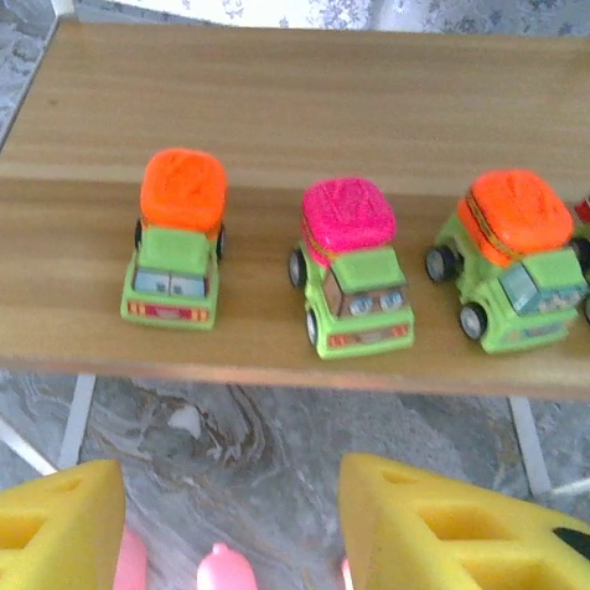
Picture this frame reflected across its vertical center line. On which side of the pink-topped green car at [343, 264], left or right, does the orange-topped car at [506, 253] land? left
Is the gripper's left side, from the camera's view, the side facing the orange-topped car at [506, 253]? no
